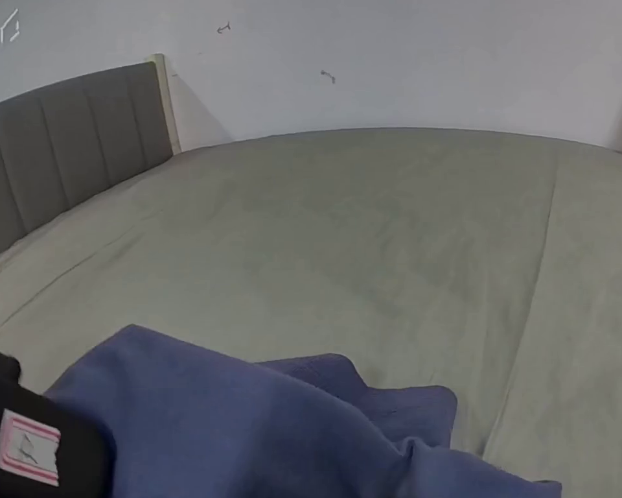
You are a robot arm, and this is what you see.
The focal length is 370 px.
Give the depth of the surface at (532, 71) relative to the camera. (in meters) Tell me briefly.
The surface at (532, 71) lies at roughly 0.816 m from the camera.
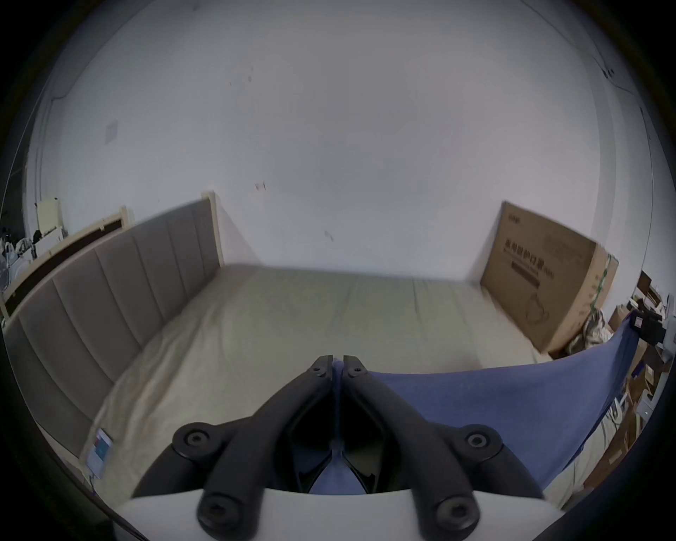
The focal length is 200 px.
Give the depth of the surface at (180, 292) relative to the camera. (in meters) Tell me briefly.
The surface at (180, 292) lies at roughly 0.633 m from the camera.
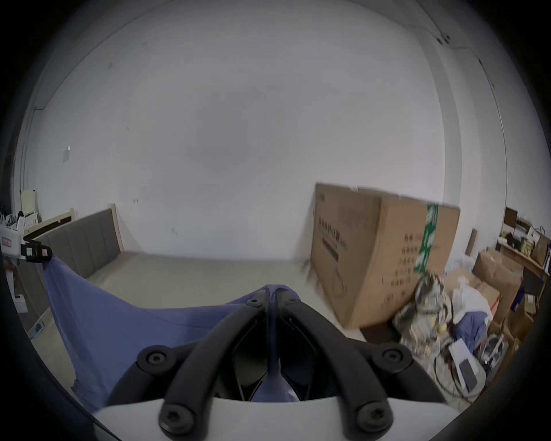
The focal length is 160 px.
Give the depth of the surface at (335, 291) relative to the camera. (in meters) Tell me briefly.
The surface at (335, 291) lies at roughly 0.636 m from the camera.
